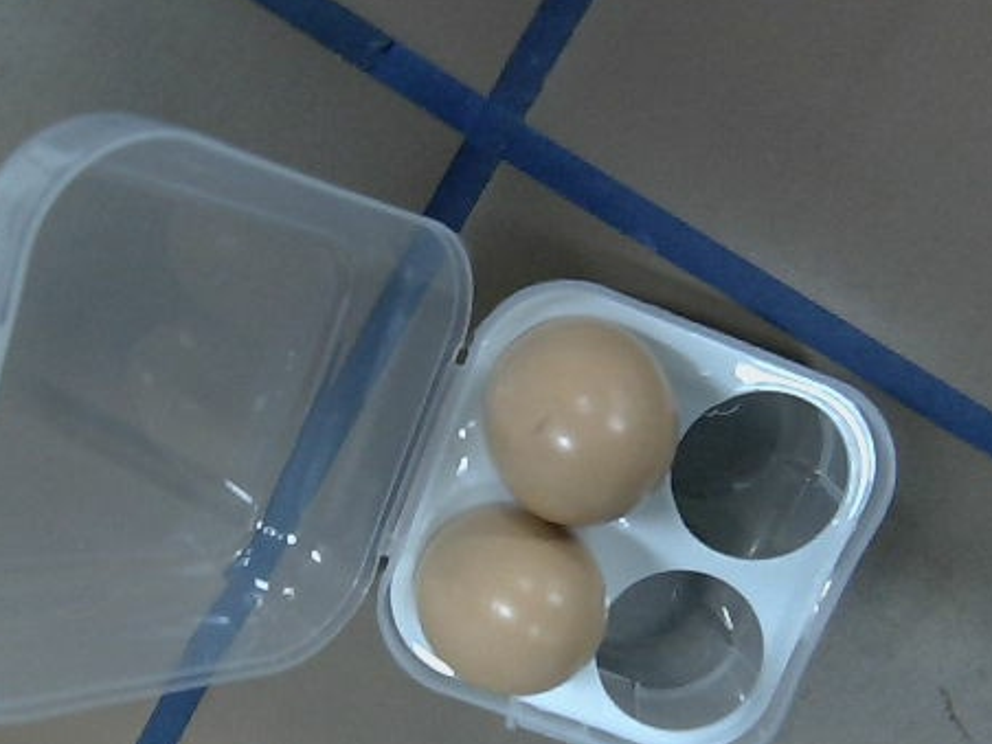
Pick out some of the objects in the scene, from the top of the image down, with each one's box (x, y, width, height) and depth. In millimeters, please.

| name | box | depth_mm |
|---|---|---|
| brown egg | [485, 318, 193, 207] | 203 |
| brown egg | [417, 505, 189, 191] | 213 |

